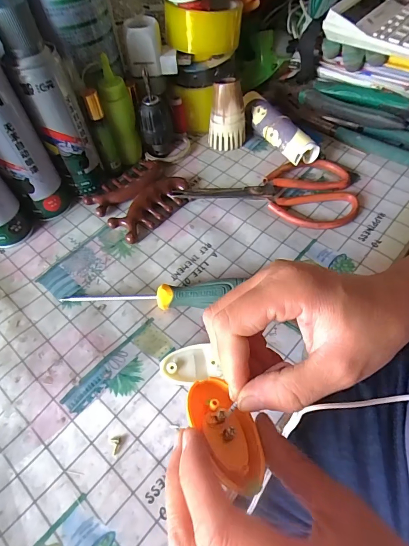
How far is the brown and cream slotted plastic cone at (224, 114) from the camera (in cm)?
42.0
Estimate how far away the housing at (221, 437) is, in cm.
17.3
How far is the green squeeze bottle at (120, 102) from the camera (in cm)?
38.7
